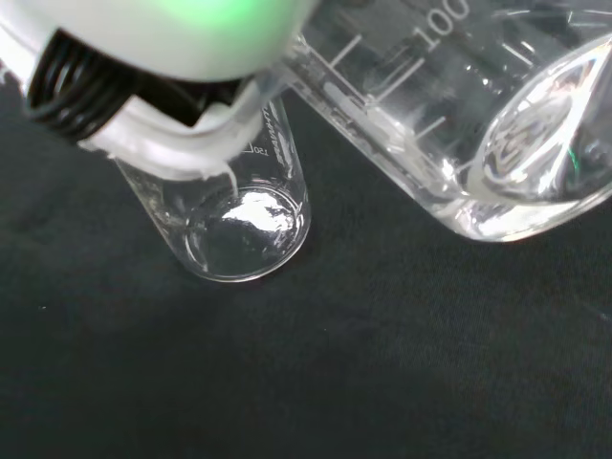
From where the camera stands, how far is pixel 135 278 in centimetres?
25.2

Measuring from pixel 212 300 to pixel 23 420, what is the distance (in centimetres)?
8.1

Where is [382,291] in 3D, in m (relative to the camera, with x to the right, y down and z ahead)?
(0.029, 0.024, 0.229)

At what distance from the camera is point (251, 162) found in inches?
8.89

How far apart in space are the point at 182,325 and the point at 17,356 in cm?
6.8

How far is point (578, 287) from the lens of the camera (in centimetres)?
21.7

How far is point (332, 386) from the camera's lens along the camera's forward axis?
20.7 centimetres

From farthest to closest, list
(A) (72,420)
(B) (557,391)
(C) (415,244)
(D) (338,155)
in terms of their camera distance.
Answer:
1. (D) (338,155)
2. (C) (415,244)
3. (A) (72,420)
4. (B) (557,391)

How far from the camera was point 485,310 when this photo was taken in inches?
8.53

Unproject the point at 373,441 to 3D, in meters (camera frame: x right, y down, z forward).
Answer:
(0.021, 0.070, 0.194)

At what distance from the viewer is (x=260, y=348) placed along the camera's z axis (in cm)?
22.1

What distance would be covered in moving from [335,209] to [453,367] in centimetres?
8.7

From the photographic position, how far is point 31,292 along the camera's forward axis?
0.842 ft

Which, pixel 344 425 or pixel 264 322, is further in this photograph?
pixel 264 322

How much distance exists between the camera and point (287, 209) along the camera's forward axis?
0.244m

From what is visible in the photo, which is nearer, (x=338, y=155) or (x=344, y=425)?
(x=344, y=425)

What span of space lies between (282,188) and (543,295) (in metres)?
0.108

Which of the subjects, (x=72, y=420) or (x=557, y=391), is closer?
(x=557, y=391)

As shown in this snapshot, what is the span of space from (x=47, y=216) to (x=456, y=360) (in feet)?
0.662

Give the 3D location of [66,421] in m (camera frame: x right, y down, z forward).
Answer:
(-0.088, 0.070, 0.215)

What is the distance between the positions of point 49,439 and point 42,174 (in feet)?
0.481

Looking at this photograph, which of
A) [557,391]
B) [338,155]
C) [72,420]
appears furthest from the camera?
[338,155]

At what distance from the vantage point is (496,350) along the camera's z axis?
20.7 cm
